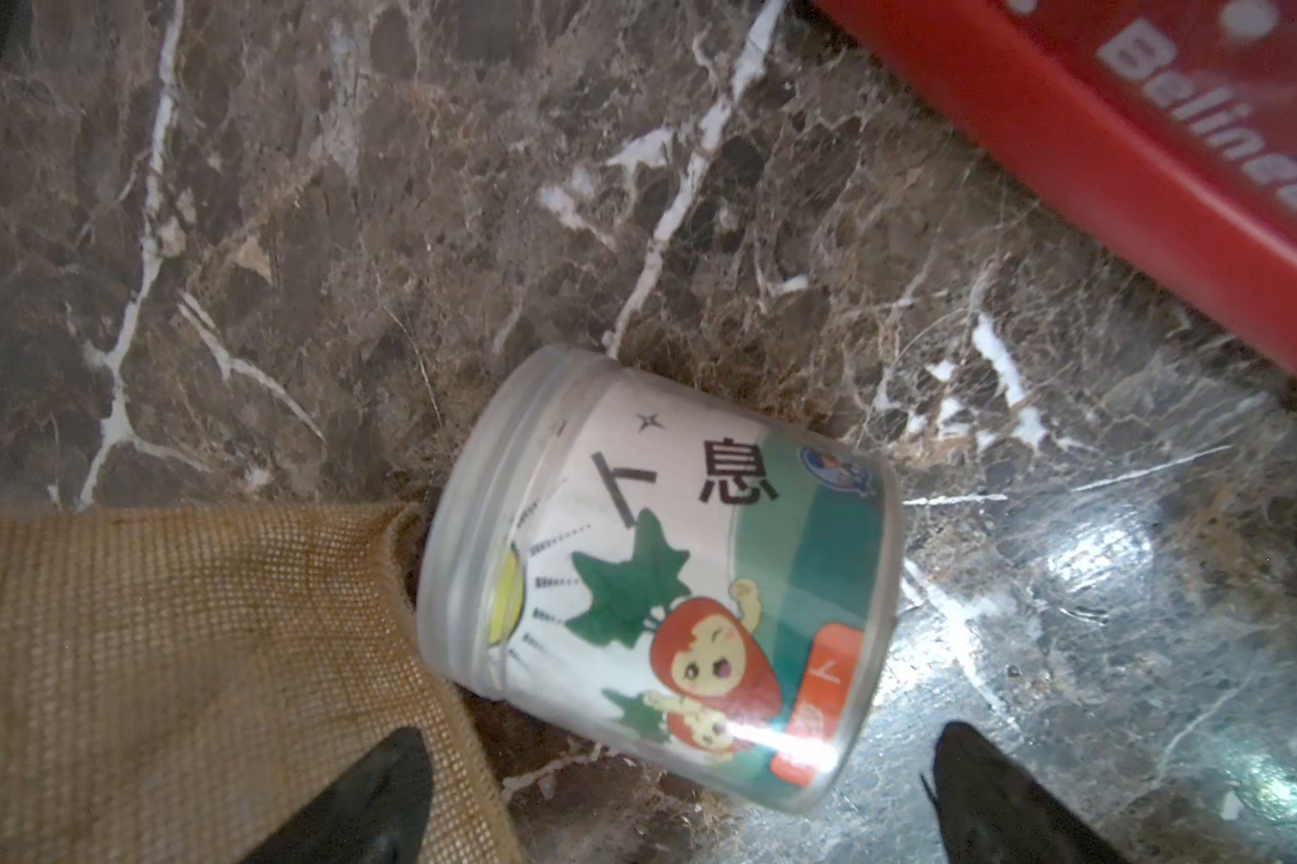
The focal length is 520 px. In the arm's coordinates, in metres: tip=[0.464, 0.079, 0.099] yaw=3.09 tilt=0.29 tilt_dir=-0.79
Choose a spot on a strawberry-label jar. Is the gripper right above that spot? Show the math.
Strawberry-label jar: at (664, 575)
Going straight down, the gripper lands at: (690, 731)
Error right in the picture ≈ -0.006 m
Error up in the picture ≈ 0.028 m
Picture right, in the arm's axes = (cos(yaw), sin(yaw)) = (cos(3.09), sin(3.09)) = (-0.999, 0.052)
Picture up, in the arm's axes = (-sin(yaw), cos(yaw)) = (-0.052, -0.999)
Move = error right * picture right + error up * picture up = -0.006 * (-0.999, 0.052) + 0.028 * (-0.052, -0.999) = (0.005, -0.028) m
Target = tip + move = (0.464, 0.079) + (0.005, -0.028) = (0.469, 0.051) m
Distance to move = sqrt(0.005^2 + (-0.028)^2) = 0.028 m
Lined up (within 0.02 m)? 0.028 >= 0.02, so no
